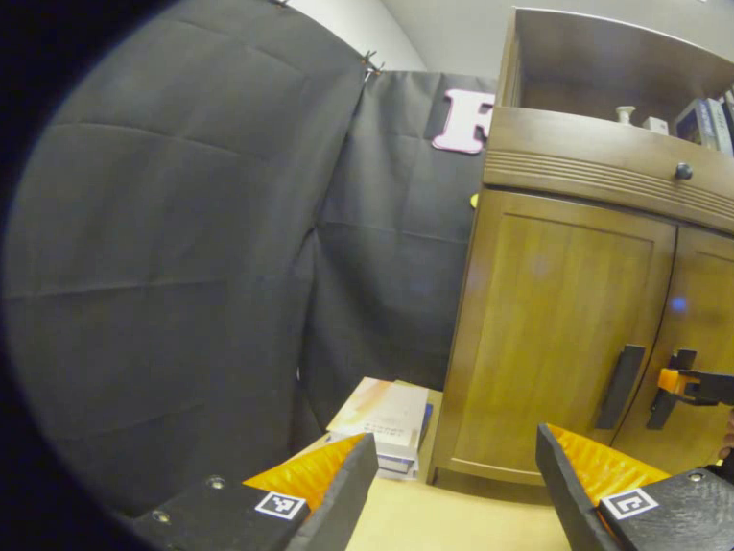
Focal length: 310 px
depth to the wooden shoe cabinet seen at column 600, row 225: 0.310 m
depth to the round knob seen at column 684, row 170: 0.223 m
point column 264, row 141-point column 201, row 215 closer to camera: point column 201, row 215
